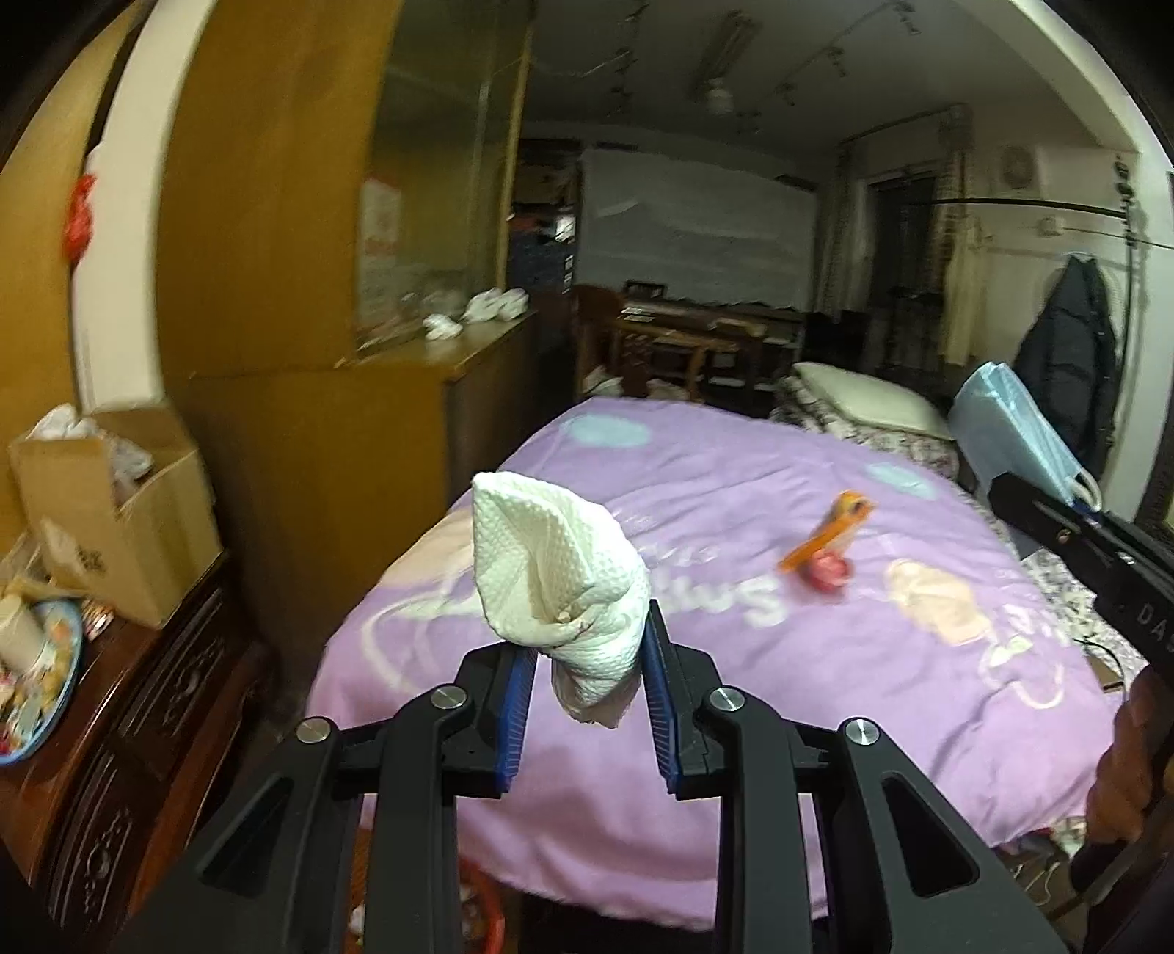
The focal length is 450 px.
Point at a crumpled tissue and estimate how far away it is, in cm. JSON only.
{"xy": [566, 580], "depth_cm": 9.0}
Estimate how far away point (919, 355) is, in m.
1.862
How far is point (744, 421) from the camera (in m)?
0.953
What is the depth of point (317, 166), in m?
0.363
